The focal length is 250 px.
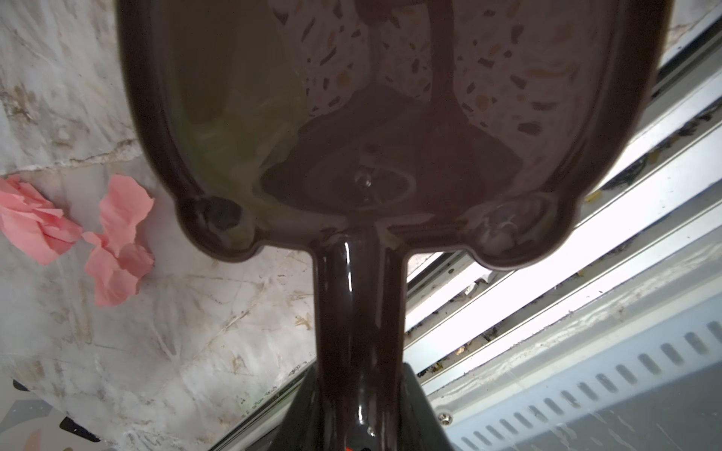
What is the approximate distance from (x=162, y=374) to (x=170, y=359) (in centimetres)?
2.7

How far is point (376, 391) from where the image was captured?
0.08 metres

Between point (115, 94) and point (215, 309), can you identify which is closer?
point (115, 94)

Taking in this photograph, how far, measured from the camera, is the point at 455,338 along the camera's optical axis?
163 mm

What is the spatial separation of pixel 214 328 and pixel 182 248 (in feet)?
0.21

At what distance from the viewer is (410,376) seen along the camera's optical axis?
0.09 metres

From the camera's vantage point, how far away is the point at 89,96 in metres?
0.15

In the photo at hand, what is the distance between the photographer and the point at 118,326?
22.3cm

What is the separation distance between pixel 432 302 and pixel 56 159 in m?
0.26

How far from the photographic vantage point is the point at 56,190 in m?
0.18

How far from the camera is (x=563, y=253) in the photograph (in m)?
0.13

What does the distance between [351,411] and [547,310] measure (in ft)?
0.42

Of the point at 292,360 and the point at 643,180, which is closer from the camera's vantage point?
the point at 643,180

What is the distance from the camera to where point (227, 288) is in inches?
7.20

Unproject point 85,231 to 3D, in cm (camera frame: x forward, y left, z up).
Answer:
(18.9, 20.2, 0.5)

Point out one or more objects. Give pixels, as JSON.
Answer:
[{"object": "dustpan", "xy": [352, 117]}]

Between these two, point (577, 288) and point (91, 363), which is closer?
point (577, 288)

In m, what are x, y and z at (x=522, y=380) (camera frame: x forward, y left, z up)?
(0.161, -0.106, -0.084)
